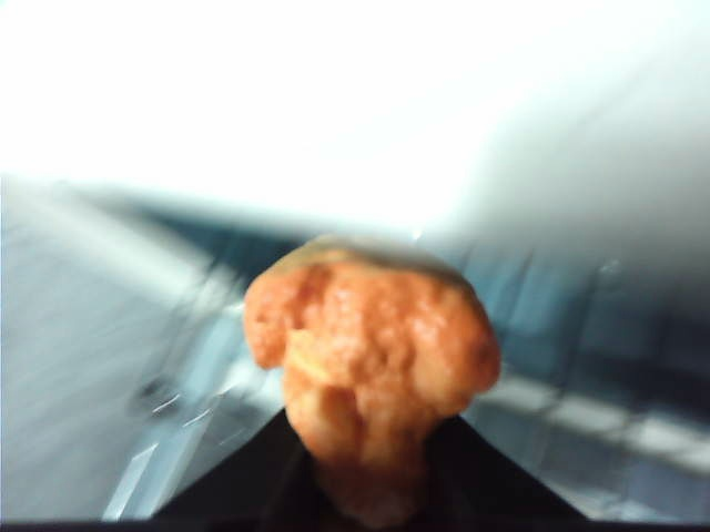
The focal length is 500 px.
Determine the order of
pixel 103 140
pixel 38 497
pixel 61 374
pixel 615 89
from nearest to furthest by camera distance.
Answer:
pixel 615 89, pixel 103 140, pixel 38 497, pixel 61 374

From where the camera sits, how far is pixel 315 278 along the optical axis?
8.5 centimetres

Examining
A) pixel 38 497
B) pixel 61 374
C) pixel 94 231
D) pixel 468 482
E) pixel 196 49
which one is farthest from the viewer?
pixel 61 374

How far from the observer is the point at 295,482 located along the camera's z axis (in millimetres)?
80

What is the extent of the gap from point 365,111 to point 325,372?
84mm

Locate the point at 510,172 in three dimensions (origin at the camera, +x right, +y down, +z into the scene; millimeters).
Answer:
(42, -26, 142)

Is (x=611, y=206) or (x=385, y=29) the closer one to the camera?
(x=385, y=29)

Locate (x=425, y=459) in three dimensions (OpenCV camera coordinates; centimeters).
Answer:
(1.1, 3.4, 8.7)

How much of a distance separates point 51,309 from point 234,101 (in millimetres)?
411

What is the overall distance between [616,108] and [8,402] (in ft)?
1.64

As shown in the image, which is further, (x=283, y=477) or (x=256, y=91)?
(x=256, y=91)

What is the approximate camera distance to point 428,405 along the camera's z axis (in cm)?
7.9

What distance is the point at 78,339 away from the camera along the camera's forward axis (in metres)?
0.42

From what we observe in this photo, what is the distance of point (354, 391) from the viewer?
7.7 cm

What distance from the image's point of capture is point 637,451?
0.577 feet

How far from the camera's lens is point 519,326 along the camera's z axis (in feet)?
0.70

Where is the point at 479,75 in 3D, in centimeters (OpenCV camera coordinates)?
(2.8, -4.5, 12.0)

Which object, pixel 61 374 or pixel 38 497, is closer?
pixel 38 497

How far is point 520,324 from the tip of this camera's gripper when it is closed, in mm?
112

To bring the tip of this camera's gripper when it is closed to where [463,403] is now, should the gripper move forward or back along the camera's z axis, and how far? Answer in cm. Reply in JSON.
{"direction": "back", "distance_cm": 4.3}

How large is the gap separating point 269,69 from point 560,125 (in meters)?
0.08

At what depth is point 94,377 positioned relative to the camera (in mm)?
389

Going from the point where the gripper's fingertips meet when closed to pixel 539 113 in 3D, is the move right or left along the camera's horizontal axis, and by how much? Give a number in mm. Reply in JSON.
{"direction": "right", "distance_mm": 42}

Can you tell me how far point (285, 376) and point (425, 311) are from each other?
2.6 centimetres

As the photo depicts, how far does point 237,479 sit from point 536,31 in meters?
0.11

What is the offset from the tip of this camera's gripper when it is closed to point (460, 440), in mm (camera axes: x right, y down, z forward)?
(16, 1, -37)

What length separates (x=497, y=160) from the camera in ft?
0.46
